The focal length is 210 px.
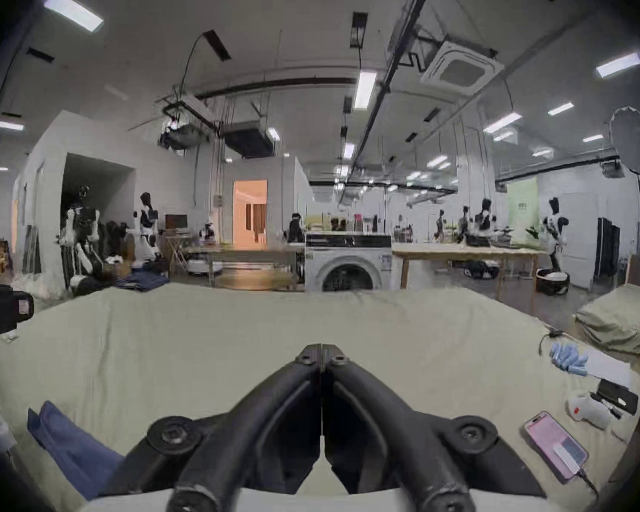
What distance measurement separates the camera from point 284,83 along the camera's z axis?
10.191ft

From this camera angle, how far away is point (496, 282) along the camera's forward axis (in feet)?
10.00

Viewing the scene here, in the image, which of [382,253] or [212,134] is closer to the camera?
[382,253]

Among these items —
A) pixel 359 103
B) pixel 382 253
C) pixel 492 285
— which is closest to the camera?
pixel 382 253

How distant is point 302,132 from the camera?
7.96m

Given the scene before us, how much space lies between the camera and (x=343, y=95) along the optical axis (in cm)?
557.9

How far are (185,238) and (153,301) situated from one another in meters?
4.24

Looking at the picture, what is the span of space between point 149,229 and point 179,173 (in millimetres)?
2972

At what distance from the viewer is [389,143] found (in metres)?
7.93

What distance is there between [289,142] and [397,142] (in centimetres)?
458.3

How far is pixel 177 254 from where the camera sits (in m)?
3.92

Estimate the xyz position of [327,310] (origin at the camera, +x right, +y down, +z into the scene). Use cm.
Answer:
(2.7, 20.2, 78.0)

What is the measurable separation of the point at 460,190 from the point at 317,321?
703.6cm

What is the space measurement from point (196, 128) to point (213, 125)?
477 mm

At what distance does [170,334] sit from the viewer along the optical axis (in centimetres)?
50.7

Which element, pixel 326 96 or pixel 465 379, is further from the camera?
pixel 326 96

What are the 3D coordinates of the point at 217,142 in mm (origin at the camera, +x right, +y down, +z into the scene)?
(-3170, -3472, 5519)

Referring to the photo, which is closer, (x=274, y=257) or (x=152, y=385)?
(x=152, y=385)

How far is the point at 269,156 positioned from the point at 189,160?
2552 mm

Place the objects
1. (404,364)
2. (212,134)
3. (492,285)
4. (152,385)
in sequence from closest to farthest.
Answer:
(152,385)
(404,364)
(492,285)
(212,134)

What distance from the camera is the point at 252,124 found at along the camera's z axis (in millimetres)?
4493

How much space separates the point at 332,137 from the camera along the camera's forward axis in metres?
8.07

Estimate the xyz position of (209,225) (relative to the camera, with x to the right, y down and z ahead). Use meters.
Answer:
(-2.090, -0.569, 3.699)
